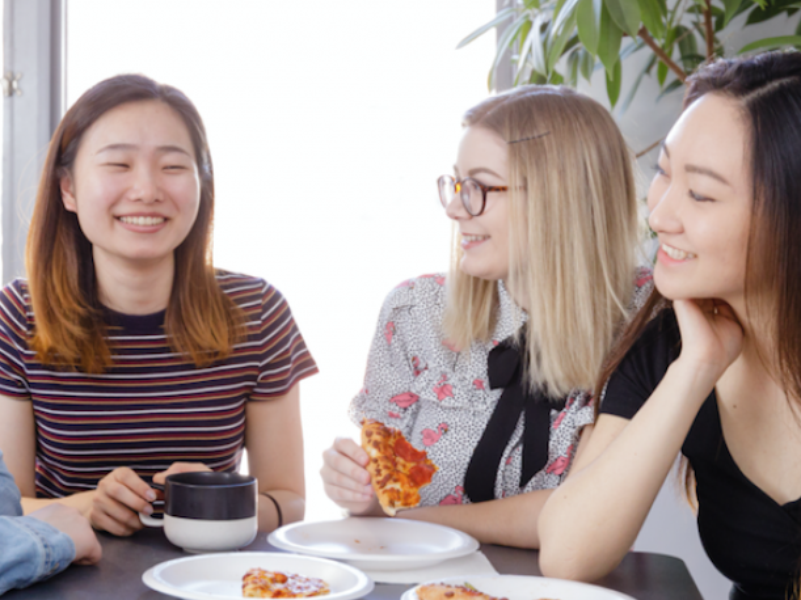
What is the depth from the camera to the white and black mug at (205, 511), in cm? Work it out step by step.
Edge pixels: (140, 516), (256, 516)
Physical size parallel to the image plane ≈ 13.6 cm
Apparent size = 256 - 140 = 116 px
Focal length ≈ 1190 px
Depth = focal length · physical size / apparent size = 1190 · 13.6 / 116 = 139.5 cm
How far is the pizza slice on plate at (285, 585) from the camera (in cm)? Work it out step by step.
Edge pixels: (240, 585), (329, 588)
Physical size parallel to the image plane ≈ 9.0 cm
Apparent size = √((329 - 240)² + (588 - 585)²) = 89 px
Depth = focal length · physical size / apparent size = 1190 · 9.0 / 89 = 120.3 cm
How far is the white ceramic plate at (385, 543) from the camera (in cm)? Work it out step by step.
Edge pixels: (269, 543), (479, 543)
Physical size parallel to the image plane ≈ 25.7 cm
Apparent size = 479 - 269 = 210 px
Depth = focal length · physical size / apparent size = 1190 · 25.7 / 210 = 145.6 cm
